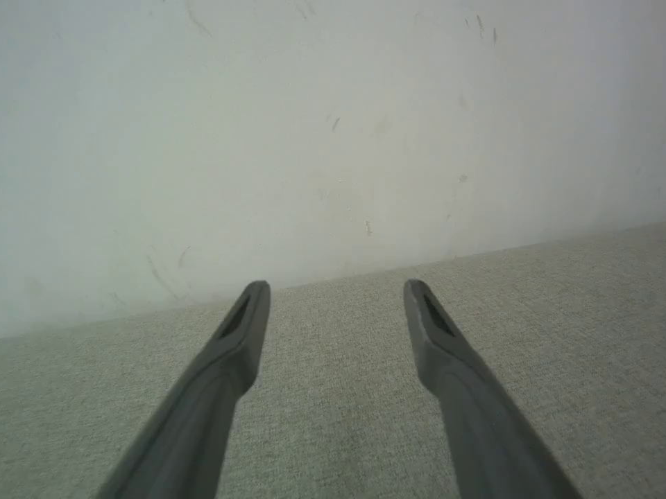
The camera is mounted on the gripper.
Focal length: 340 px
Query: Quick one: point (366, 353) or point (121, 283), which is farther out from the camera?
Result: point (121, 283)
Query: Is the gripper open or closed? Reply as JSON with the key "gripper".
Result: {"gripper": "open"}
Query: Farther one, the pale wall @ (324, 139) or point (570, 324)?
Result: It's the pale wall @ (324, 139).
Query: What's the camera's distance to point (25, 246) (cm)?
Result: Its depth is about 36.5 centimetres.
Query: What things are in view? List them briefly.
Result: Two gripper fingers, a grey textured surface, a pale wall
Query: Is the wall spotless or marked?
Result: The wall is marked with scuffs and small smudges.
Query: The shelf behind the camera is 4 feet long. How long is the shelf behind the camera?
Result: 4 feet
